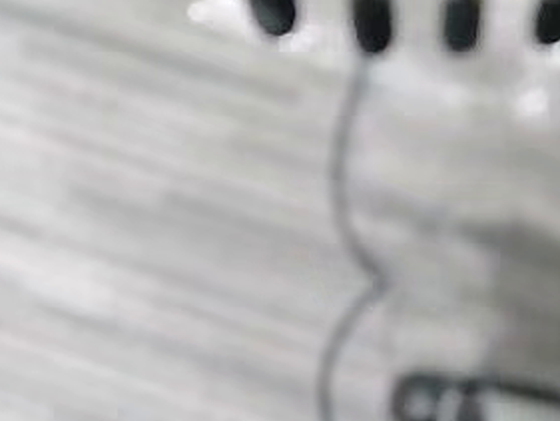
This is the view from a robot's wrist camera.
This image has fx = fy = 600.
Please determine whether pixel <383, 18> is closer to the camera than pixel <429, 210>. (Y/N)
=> Y
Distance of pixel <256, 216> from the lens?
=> 57.8 centimeters
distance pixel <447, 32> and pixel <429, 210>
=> 39.7 centimeters
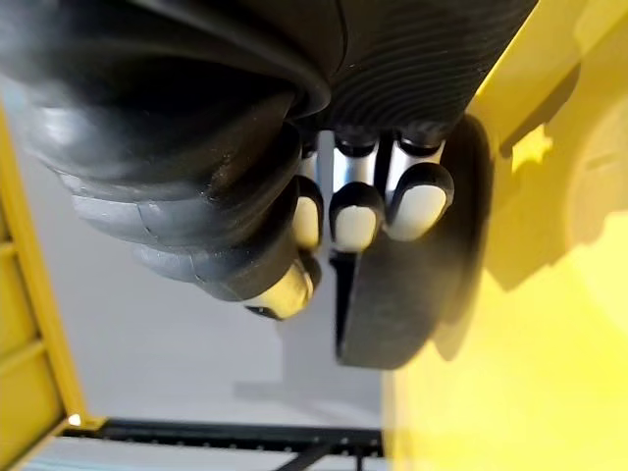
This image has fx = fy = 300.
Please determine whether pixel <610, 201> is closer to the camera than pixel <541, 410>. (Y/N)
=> Y
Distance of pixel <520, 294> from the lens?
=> 10.7 centimeters
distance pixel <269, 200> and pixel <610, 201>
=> 8.2 centimeters
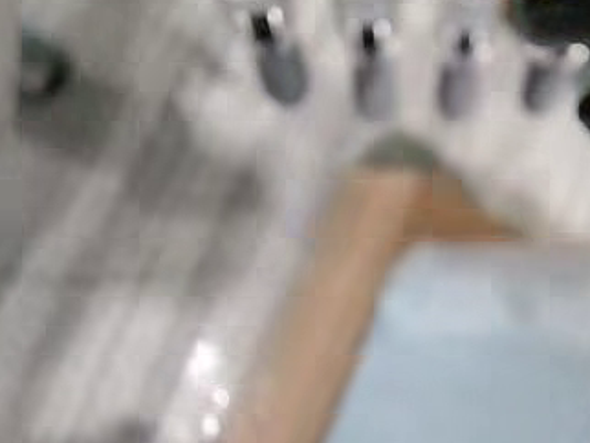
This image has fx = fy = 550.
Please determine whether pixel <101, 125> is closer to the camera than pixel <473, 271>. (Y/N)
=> N
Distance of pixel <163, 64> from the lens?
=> 58.1 centimeters
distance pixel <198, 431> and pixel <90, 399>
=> 11.5 centimeters
